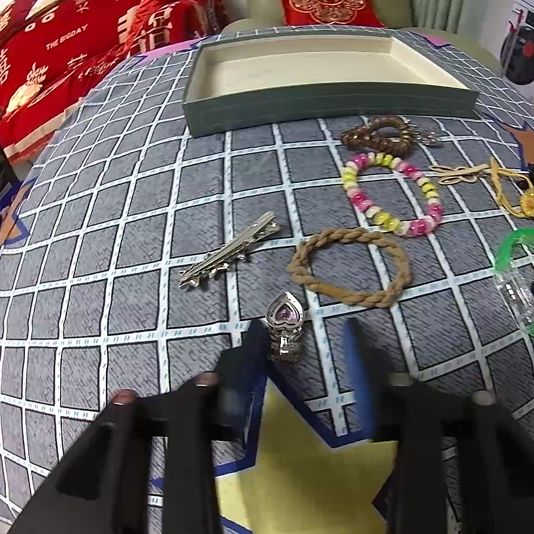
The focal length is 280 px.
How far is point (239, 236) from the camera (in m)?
0.152
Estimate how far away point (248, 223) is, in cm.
16.1
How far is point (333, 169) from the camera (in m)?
0.187
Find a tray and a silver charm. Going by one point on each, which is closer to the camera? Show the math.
Tray: at (244, 83), depth ≈ 26.4 cm
Silver charm: at (284, 317), depth ≈ 13.0 cm
Compare the depths: 13.0 < 26.4
Answer: silver charm
